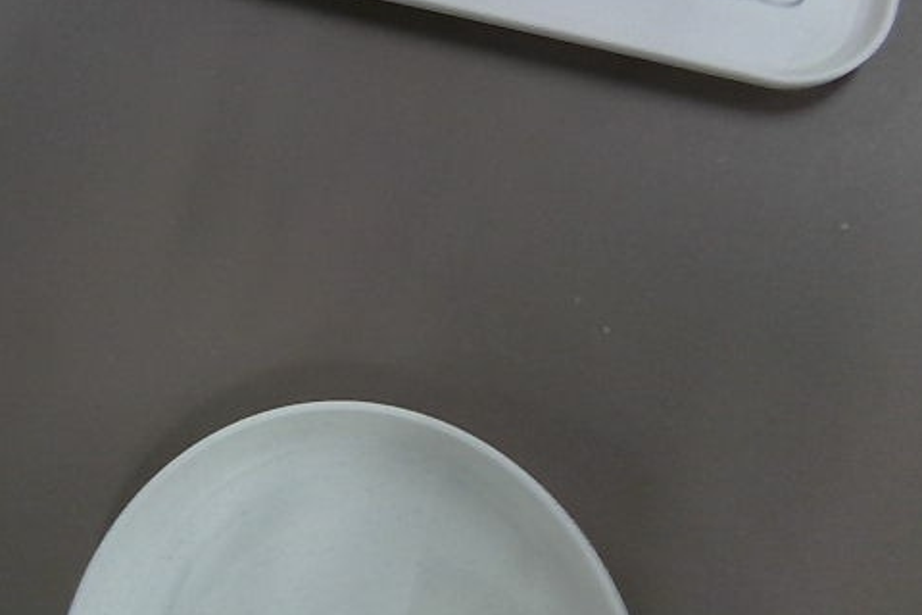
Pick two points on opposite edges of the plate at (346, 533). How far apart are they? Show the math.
True size ≈ 16.4 cm
Edges: (108, 534), (581, 534)
Apparent size = 581 - 108 = 473 px
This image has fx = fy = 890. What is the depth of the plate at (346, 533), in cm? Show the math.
Distance from the camera = focal length * true size / apparent size = 890 * 16.4 / 473 = 30.9 cm
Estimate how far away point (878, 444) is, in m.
0.290
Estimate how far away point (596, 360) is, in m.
0.318
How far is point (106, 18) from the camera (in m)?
0.405
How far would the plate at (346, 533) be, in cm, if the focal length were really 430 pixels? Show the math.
Distance from the camera = focal length * true size / apparent size = 430 * 16.4 / 473 = 14.9 cm
